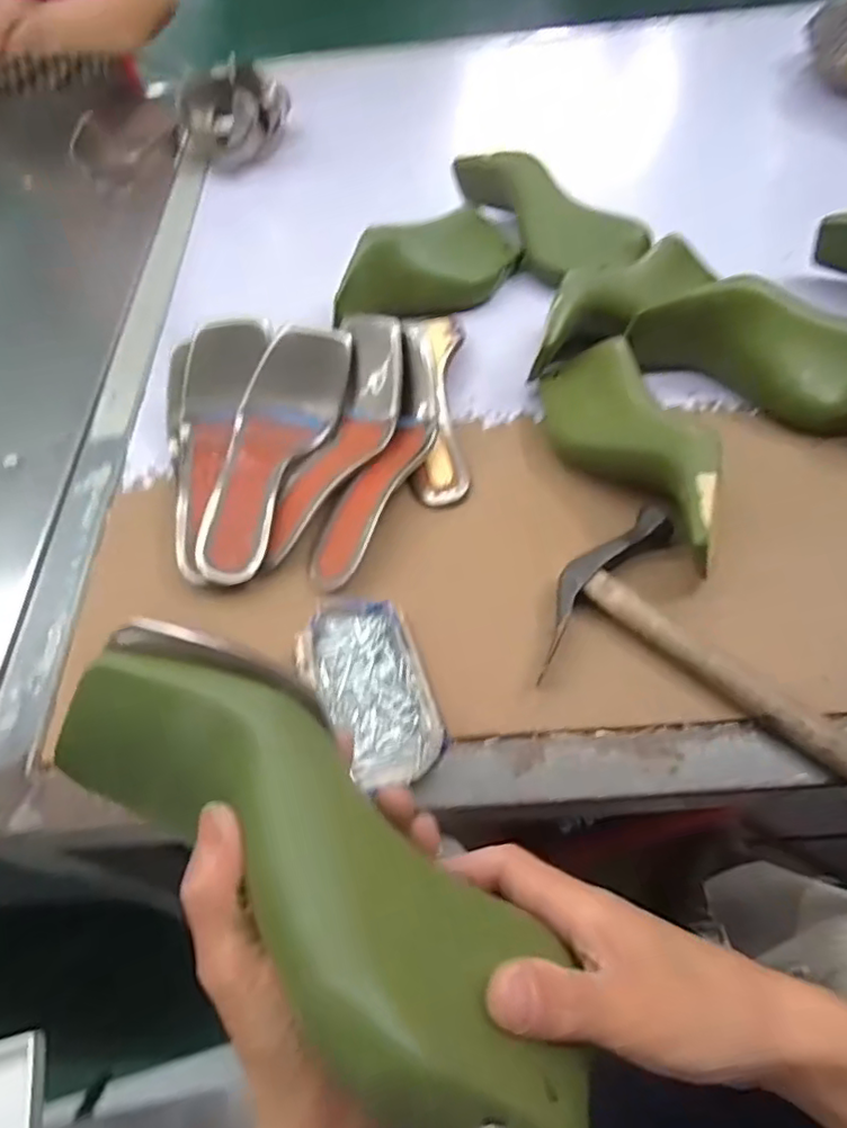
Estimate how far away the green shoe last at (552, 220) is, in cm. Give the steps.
Edge pixels: (458, 158), (630, 261)
Actual span ≈ 20.9 cm
Apparent span = √((630 - 458)² + (261 - 158)²) = 200 px
Focal length ≈ 660 px
Distance = focal length × actual span / apparent span = 660 × 20.9 / 200 = 69.0 cm
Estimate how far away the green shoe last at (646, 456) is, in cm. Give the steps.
Edge pixels: (538, 381), (709, 561)
Actual span ≈ 18.9 cm
Apparent span = √((709 - 538)² + (561 - 381)²) = 248 px
Distance = focal length × actual span / apparent span = 660 × 18.9 / 248 = 50.3 cm
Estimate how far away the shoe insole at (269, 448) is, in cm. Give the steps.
Edge pixels: (323, 331), (220, 586)
Actual span ≈ 22.5 cm
Apparent span = √((323 - 220)² + (586 - 331)²) = 275 px
Distance = focal length × actual span / apparent span = 660 × 22.5 / 275 = 54.0 cm
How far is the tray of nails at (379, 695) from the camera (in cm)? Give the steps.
Edge pixels: (328, 600), (419, 780)
Actual span ≈ 13.3 cm
Apparent span = √((419 - 328)² + (780 - 600)²) = 202 px
Distance = focal length × actual span / apparent span = 660 × 13.3 / 202 = 43.5 cm
